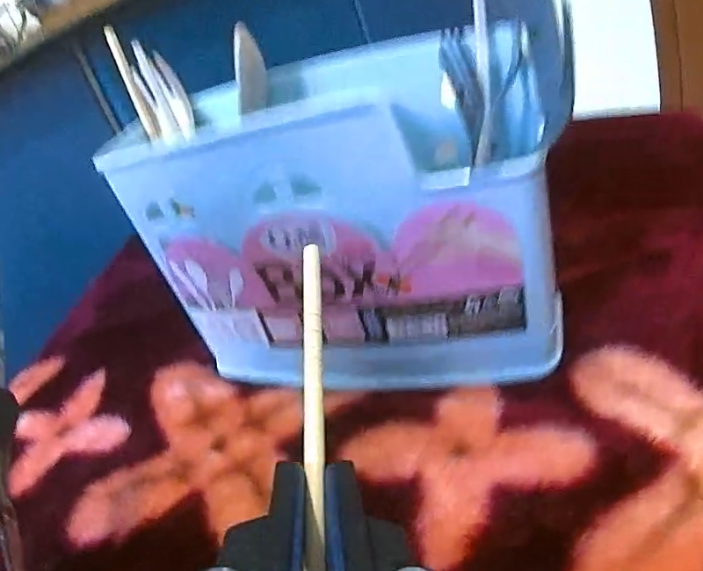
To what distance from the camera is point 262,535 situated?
8.7 cm

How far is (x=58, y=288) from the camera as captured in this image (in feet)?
2.095

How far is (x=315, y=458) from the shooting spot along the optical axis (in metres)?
0.120

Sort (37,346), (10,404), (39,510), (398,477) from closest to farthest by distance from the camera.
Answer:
1. (10,404)
2. (398,477)
3. (39,510)
4. (37,346)

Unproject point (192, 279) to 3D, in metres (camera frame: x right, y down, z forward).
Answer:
(-0.076, -0.003, 0.251)

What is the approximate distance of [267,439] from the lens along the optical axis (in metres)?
0.242

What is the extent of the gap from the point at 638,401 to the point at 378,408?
4.62 inches

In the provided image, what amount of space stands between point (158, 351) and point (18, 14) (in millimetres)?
891

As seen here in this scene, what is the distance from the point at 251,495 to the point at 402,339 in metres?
0.095

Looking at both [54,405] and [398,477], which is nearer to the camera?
[398,477]

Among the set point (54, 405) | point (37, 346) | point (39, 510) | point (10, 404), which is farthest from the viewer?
point (37, 346)

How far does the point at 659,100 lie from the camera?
1.279 meters

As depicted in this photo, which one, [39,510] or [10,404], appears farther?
[39,510]

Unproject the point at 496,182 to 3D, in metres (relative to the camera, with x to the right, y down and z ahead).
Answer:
(0.051, -0.037, 0.183)

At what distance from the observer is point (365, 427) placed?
23.3cm

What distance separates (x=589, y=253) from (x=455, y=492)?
0.170m

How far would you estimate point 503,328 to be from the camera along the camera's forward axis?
22.5 cm

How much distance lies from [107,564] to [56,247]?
0.534 metres

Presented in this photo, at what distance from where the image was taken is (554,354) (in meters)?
0.238

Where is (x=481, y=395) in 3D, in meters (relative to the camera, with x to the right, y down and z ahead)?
(0.058, 0.048, 0.231)

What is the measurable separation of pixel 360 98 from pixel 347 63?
6.8cm

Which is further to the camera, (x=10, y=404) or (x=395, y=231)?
(x=395, y=231)

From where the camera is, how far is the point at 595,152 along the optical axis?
0.381 metres
